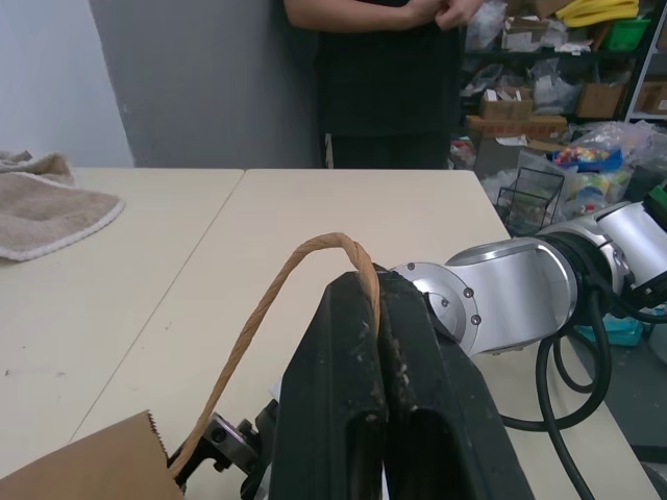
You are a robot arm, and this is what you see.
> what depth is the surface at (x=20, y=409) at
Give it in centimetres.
32.2
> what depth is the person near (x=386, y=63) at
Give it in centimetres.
87.0
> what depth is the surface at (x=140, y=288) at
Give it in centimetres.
45.0
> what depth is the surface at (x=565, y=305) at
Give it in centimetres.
22.4
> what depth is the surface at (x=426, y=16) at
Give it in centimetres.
80.2
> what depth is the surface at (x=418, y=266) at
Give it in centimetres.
22.2
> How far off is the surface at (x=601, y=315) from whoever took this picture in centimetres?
23.7
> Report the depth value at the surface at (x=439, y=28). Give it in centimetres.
84.9
